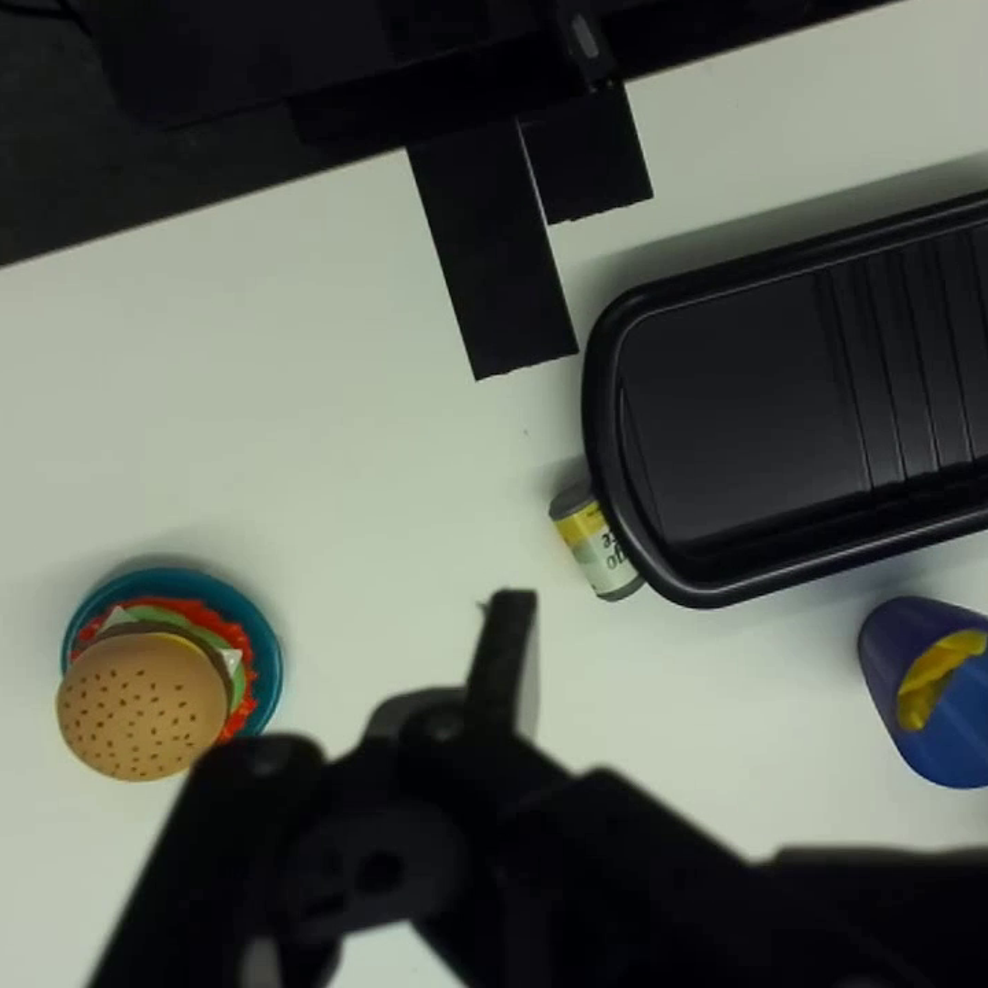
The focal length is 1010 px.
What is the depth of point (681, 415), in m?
0.479
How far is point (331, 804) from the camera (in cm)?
10.8
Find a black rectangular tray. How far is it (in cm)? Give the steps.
Pixel: (744, 410)
Edge pixels: (815, 237), (902, 552)
Size in the image = √((902 - 815)² + (552 - 237)²) = 327 px
Physical size ≈ 15.2 cm
Depth = focal length · physical size / size in the image = 1010 · 15.2 / 327 = 46.9 cm
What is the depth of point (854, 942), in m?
0.075
